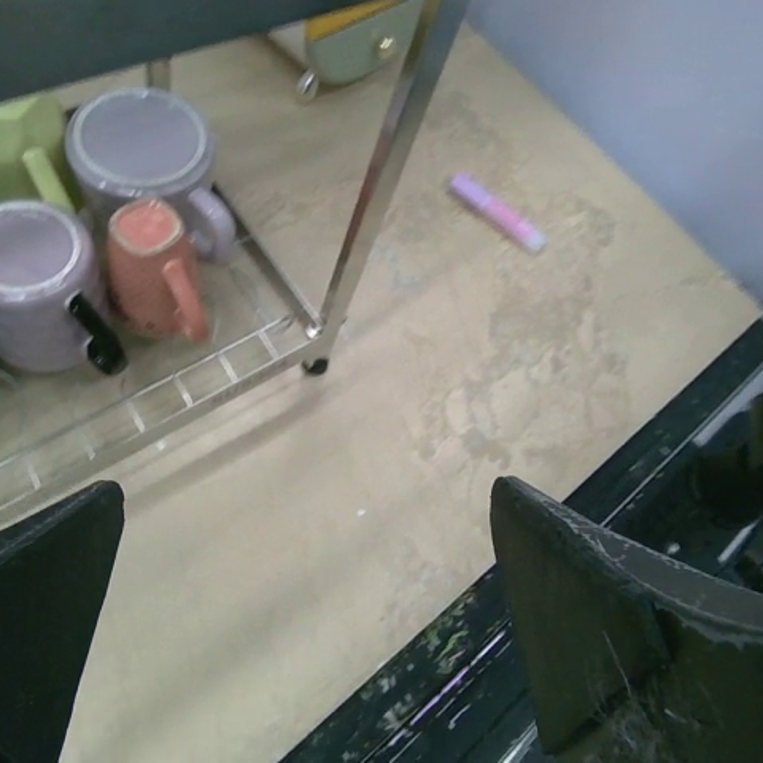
If the picture were mirrored top-to-bottom, would the handle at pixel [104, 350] then sit nearer the top edge than the cup?
Yes.
If the picture loses rows of pixels from its top, does the handle outlast the cup?
Yes.
